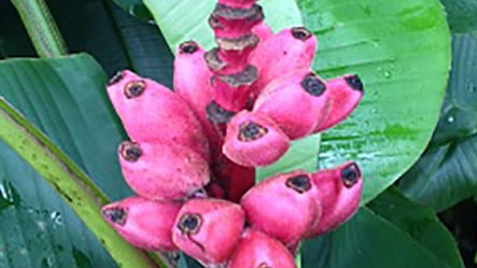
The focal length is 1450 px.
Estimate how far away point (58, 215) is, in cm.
97.9
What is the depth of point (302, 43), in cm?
77.2
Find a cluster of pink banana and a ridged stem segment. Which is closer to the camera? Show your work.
Cluster of pink banana: pixel (224, 141), depth ≈ 76.9 cm
Ridged stem segment: pixel (234, 45), depth ≈ 69.5 cm
Depths: 69.5 < 76.9
Closer to the camera: ridged stem segment
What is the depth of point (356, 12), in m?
0.96
